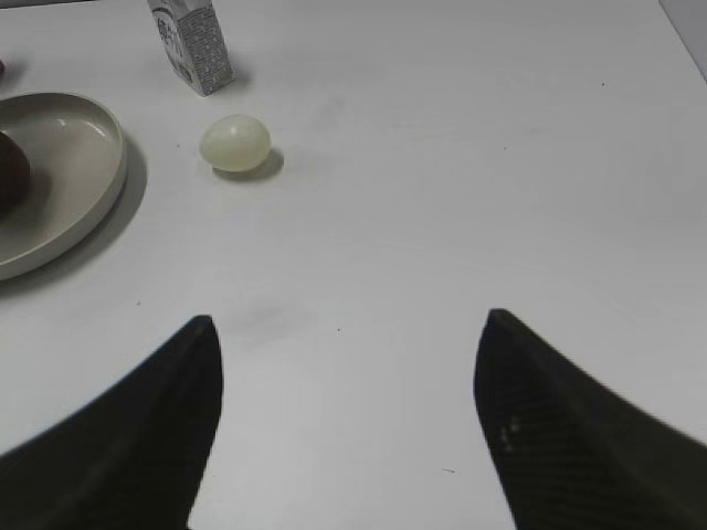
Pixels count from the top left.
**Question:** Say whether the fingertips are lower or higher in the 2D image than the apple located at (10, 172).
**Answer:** lower

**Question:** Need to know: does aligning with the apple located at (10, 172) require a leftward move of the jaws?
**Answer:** yes

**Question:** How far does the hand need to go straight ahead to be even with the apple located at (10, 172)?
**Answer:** around 30.8 centimetres

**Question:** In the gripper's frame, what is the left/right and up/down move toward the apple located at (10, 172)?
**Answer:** 25.3 centimetres left, 4.9 centimetres down

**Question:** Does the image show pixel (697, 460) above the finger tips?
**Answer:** no

